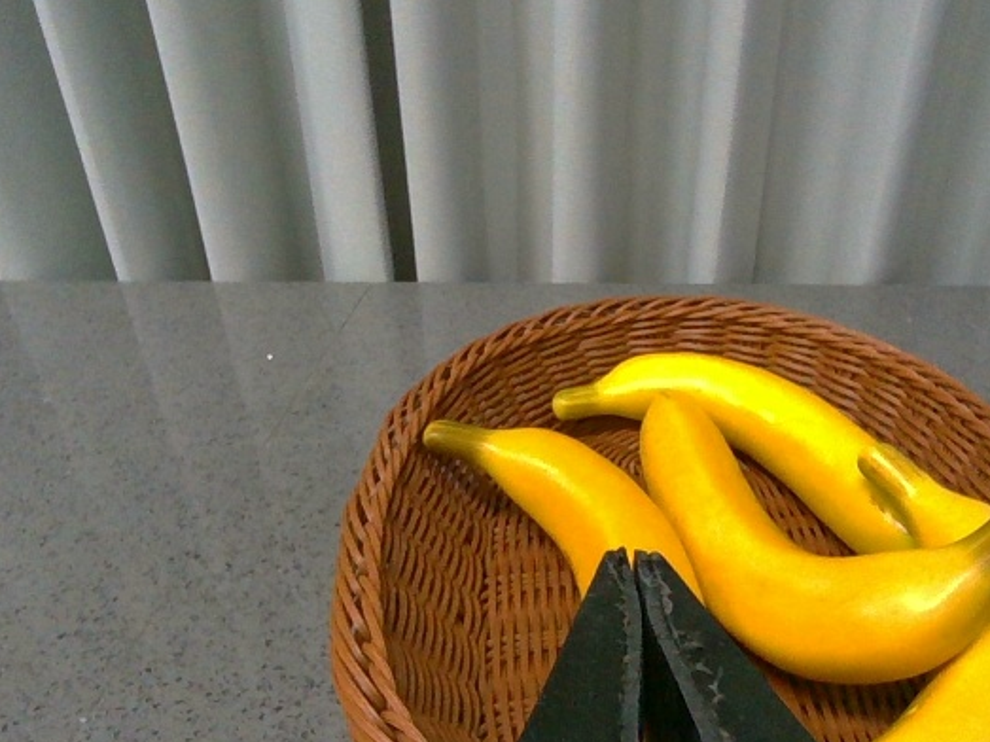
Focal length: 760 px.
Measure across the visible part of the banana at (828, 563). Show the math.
Real size ~ 12.1 cm
Edge pixels: (660, 510), (987, 614)
Size in the image = sqrt((987 - 660)**2 + (614 - 510)**2) = 343 px
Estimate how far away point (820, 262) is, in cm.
63.6
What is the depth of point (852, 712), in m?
0.26
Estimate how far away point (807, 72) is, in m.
0.57
